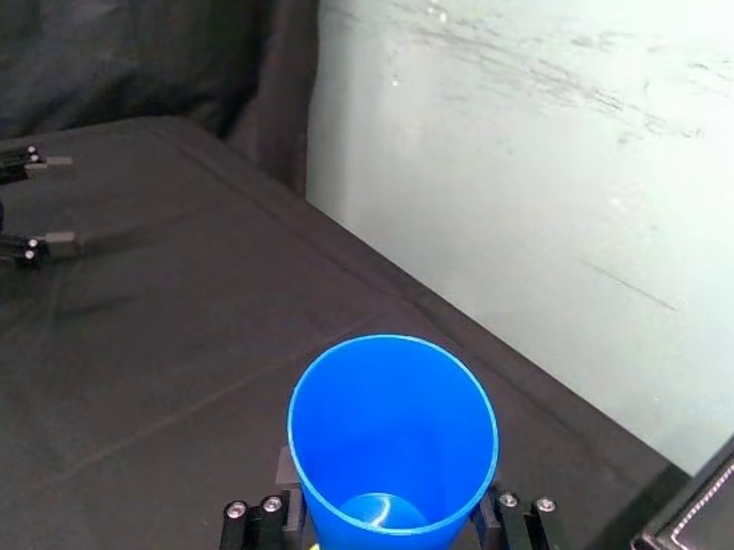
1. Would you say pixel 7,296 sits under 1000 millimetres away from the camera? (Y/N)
Y
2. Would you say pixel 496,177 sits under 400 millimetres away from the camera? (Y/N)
N
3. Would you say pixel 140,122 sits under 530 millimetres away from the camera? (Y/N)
N
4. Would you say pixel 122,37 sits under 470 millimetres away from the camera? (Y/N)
N
